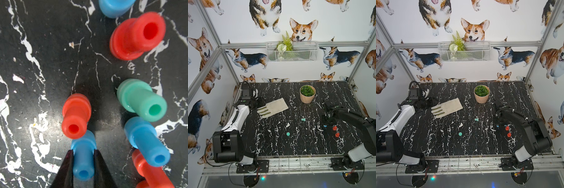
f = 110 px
With depth held fixed, what translation aligns the gripper with the red stamp at (76, 115), in centimeters? Reply in plain English. Answer: You point straight at the red stamp at (76, 115) after moving 0.6 cm left and 4.4 cm up.
what depth is the blue stamp at (83, 164) at
Use centimeters. Reply in plain English. Answer: The camera sees the blue stamp at (83, 164) at a depth of 8.3 cm.
What's the range from the camera to the red stamp at (76, 115), in centimeters? Reply in plain English. Answer: The red stamp at (76, 115) is at a depth of 7.2 cm.
